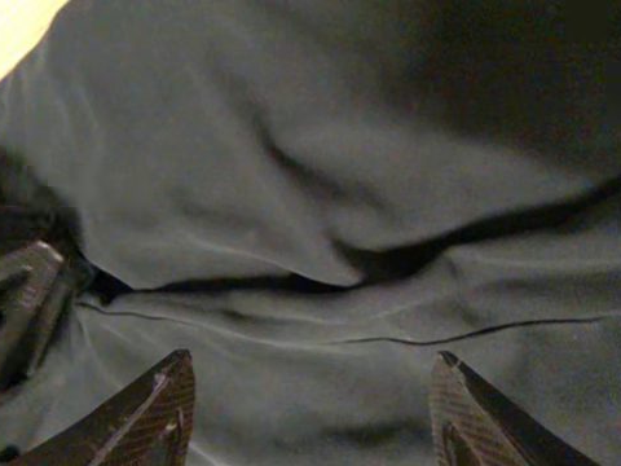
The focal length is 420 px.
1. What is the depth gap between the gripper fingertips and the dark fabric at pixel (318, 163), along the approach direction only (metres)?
0.107
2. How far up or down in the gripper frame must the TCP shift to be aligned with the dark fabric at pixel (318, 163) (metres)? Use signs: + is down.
-0.022
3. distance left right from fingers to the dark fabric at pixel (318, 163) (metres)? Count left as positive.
-0.002
